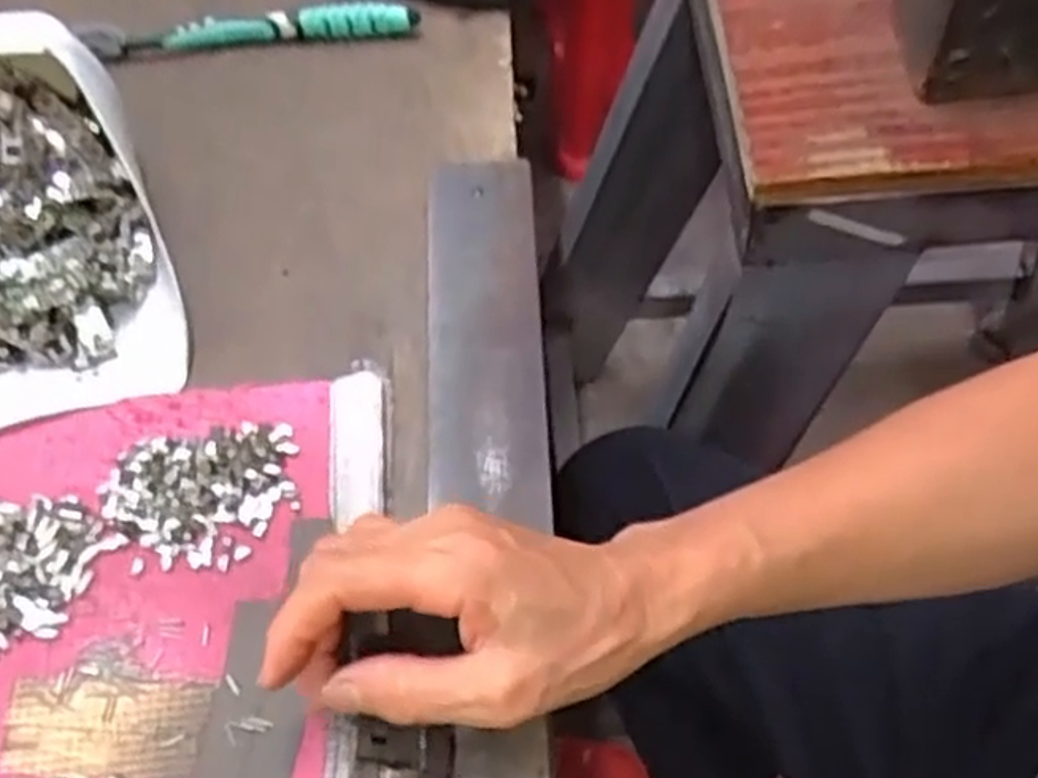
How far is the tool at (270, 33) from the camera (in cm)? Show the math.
Opposite edges: (84, 44), (420, 17)
Physical span across the line of sight ≈ 17.9 cm
Apparent span = √((420 - 84)² + (44 - 17)²) = 337 px
Focal length ≈ 1050 px
Depth = focal length × physical span / apparent span = 1050 × 17.9 / 337 = 55.8 cm
